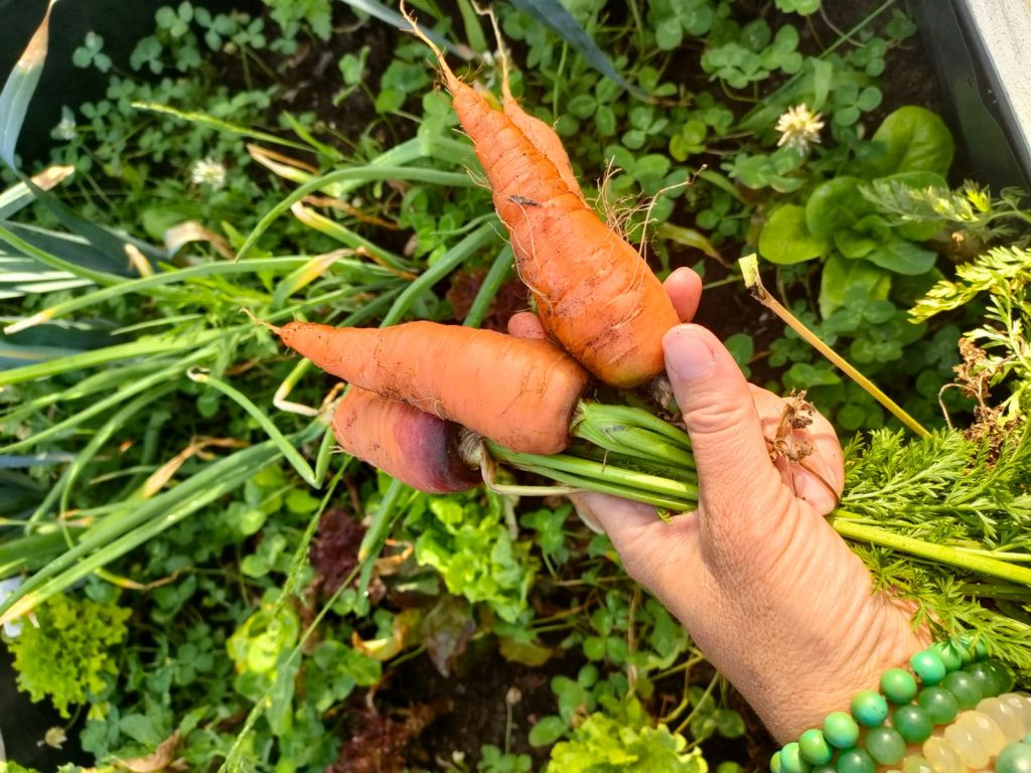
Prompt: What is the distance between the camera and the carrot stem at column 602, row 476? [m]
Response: approximately 0.233 m

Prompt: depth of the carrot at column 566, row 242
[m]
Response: approximately 0.234 m

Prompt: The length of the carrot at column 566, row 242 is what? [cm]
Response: approximately 12.6 cm

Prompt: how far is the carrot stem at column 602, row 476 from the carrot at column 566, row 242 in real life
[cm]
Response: approximately 6.9 cm

